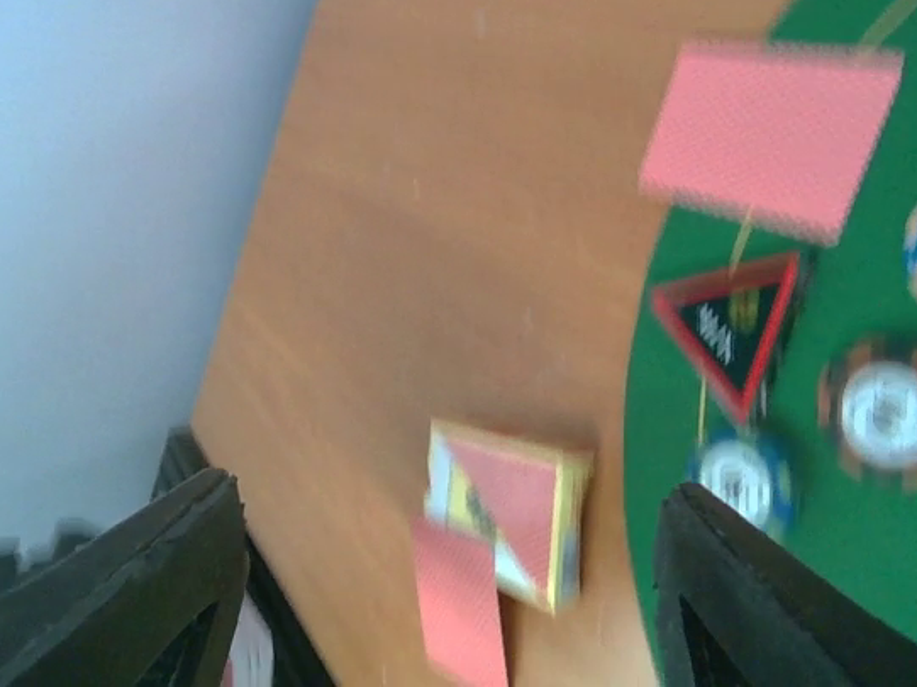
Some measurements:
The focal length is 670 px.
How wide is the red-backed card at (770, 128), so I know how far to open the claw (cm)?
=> ~8.7 cm
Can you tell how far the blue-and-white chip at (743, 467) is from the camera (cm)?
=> ~23.5 cm
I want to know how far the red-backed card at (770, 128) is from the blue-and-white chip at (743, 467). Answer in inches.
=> ~5.1 in
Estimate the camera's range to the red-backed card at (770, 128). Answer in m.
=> ~0.255 m
